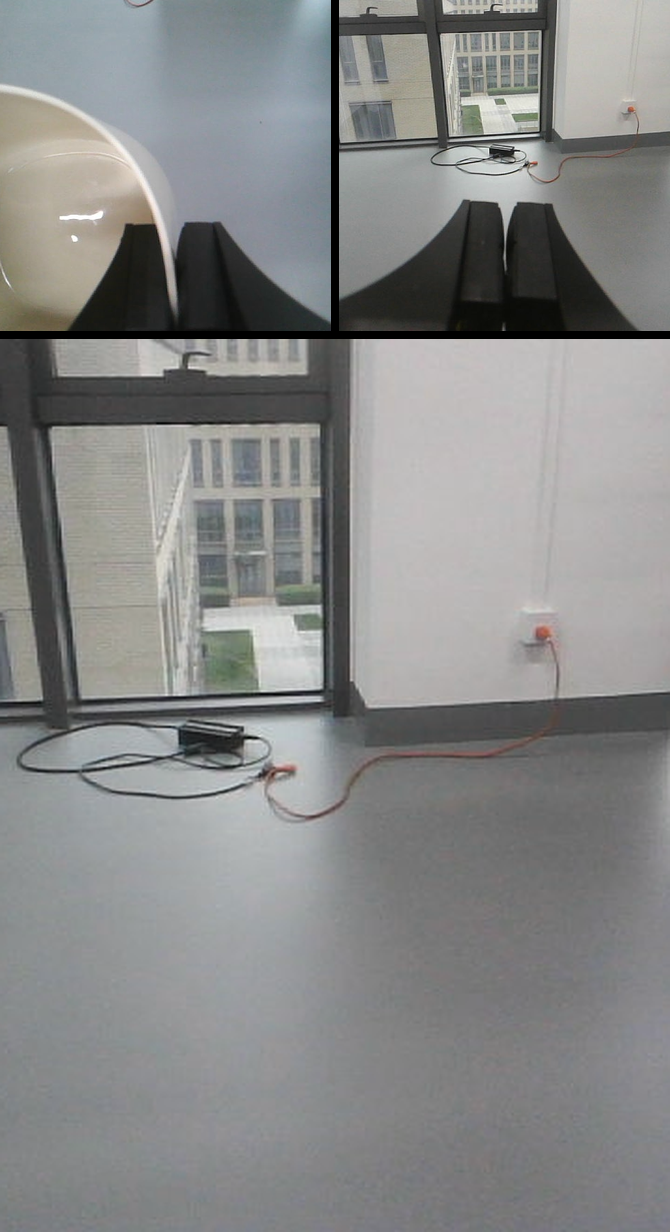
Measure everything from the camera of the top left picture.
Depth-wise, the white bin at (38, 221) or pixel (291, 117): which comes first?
the white bin at (38, 221)

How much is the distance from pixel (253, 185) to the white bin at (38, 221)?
1138mm

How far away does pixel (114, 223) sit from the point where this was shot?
171mm

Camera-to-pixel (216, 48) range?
1680mm

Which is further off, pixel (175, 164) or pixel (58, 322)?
pixel (175, 164)

